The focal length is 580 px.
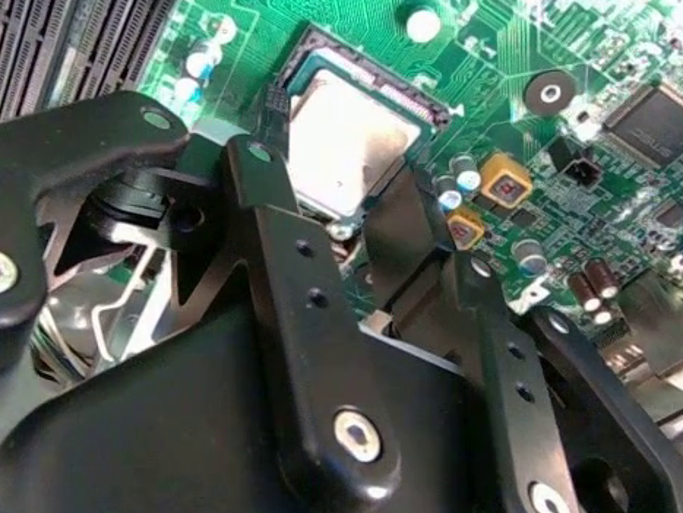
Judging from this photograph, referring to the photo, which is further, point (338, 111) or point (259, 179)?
point (338, 111)

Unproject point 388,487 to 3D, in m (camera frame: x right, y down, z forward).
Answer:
(0.005, 0.025, 0.064)

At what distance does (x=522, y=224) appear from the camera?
0.174m

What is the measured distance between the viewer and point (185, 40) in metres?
0.138

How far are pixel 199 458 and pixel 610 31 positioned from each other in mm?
130

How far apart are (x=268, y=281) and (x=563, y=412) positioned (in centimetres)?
7.1

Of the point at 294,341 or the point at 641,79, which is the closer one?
the point at 294,341

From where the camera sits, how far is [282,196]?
0.104 metres

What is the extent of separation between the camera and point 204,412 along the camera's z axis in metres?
0.066

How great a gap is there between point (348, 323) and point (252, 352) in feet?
0.047

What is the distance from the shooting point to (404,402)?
86 millimetres

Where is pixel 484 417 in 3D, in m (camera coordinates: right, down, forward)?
(0.021, 0.023, 0.086)

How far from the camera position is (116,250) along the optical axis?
0.108 metres

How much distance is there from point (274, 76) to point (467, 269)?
0.222 ft

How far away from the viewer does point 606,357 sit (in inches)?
8.00

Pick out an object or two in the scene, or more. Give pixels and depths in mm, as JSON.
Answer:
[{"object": "cpu", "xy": [341, 145], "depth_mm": 152}, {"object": "socket", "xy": [302, 62], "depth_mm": 139}]

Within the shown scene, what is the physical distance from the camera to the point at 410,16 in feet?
0.438

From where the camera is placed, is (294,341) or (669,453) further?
(669,453)
